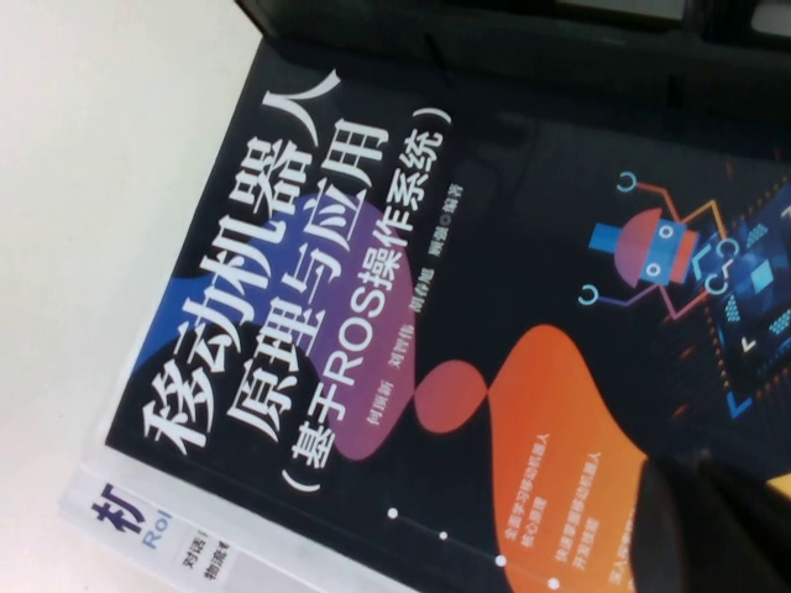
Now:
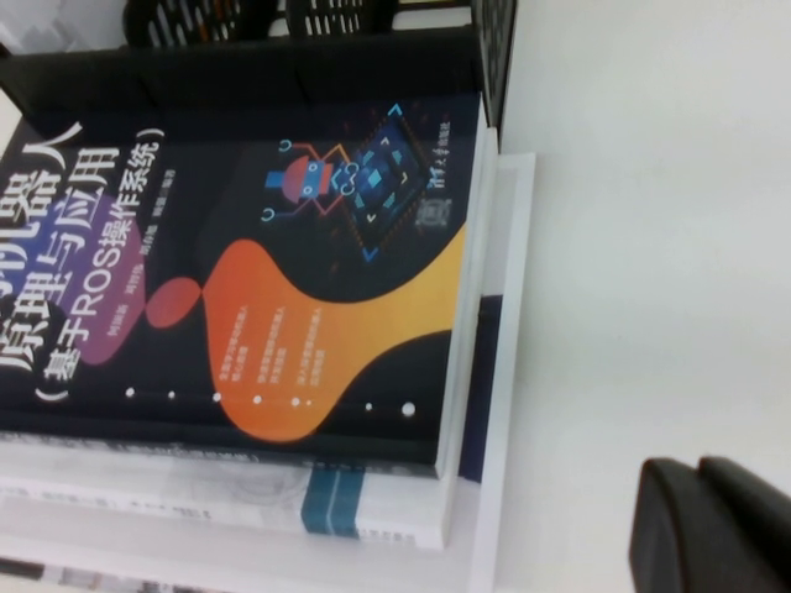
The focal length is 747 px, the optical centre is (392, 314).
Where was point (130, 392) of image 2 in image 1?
[393, 513]
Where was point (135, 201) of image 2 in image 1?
[407, 224]
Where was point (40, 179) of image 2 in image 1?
[285, 155]
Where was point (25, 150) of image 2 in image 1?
[266, 100]
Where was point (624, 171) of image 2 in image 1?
out of view
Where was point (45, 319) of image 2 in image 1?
[293, 373]
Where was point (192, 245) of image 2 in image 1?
[478, 315]
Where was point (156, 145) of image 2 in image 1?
[439, 137]
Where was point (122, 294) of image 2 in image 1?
[386, 365]
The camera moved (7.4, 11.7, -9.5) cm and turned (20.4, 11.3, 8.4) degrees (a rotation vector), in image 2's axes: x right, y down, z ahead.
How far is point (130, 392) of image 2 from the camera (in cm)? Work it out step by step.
Match in image 1: (393, 513)
Lens distortion: small
Without the rotation = (393, 513) rotated by (-20.4, -11.3, -8.4) degrees = (287, 859)
Shift in y = 859 - 392 = 467 px
Pixels from centre = 859 - 314 = 545 px
Depth = (focal length * move down - pixels from centre * move ahead) / shift = (747 * 11.7 - 545 * (-9.5)) / 467 = (8739.9 - (-5177.5)) / 467 = 13917.4 / 467 = 29.8 cm
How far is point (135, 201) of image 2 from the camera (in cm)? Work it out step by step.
Match in image 1: (407, 224)
Lens distortion: small
Without the rotation = (407, 224) rotated by (-20.4, -11.3, -8.4) degrees = (262, 504)
Shift in y = 504 - 201 = 303 px
Pixels from centre = 504 - 314 = 190 px
Depth = (focal length * move down - pixels from centre * move ahead) / shift = (747 * 11.7 - 190 * (-9.5)) / 303 = (8739.9 - (-1805)) / 303 = 10544.9 / 303 = 34.8 cm
